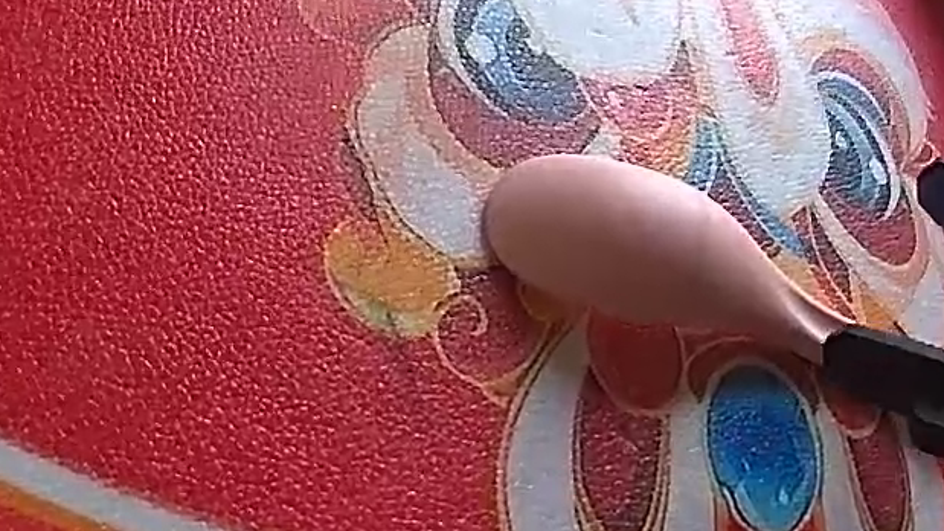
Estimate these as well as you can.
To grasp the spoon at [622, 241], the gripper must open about 0.030 metres.
